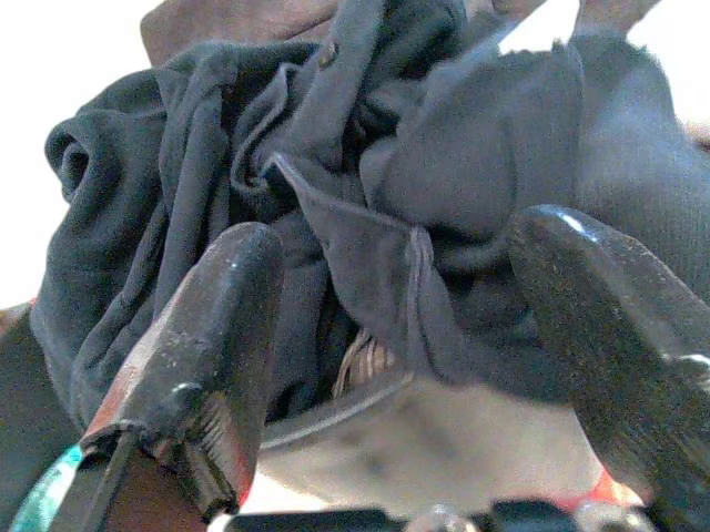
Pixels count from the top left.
Estimate how far from the lens the spot at (296, 324) is. In centimetres, please. 14.7
30cm — is the spot at (186, 156) closer than that to the camera? (yes/no) Yes
How far would I have to move to get from the spot at (186, 156) to the spot at (49, 302) in a straight line (centimetres)? 8.5
Determine whether the spot at (49, 302) or the spot at (501, 224) is closer to the camera. spot at (501, 224)
Tell me the distance between the camera and the spot at (575, 160). In centimetres, please. 11.9
